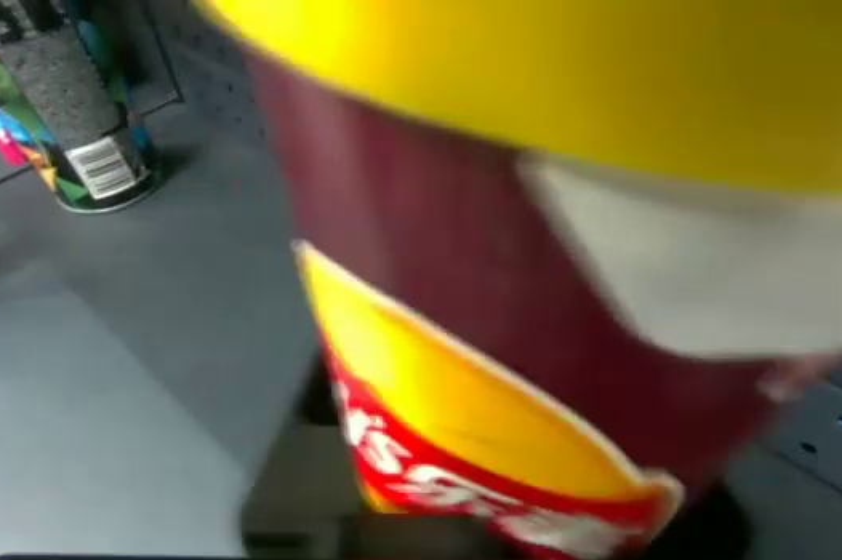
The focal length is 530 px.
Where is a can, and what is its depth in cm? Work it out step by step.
Position in the image: (31, 50)
Endpoints: (2, 119), (108, 45)
Size in pixels = sqrt((108 - 2)^2 + (119 - 45)^2) = 129 px
Real size: about 6.5 cm
Distance from the camera = focal length * real size / size in pixels = 530 * 6.5 / 129 = 26.7 cm
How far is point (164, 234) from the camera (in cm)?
30.8
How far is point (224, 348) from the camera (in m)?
0.259
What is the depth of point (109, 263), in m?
0.293
